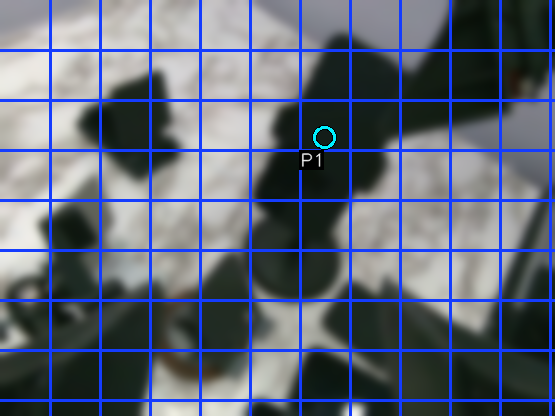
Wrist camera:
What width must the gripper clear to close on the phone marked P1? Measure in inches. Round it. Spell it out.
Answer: three inches
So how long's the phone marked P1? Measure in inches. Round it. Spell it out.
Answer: six inches
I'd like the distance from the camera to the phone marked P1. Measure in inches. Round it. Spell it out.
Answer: thirteen inches
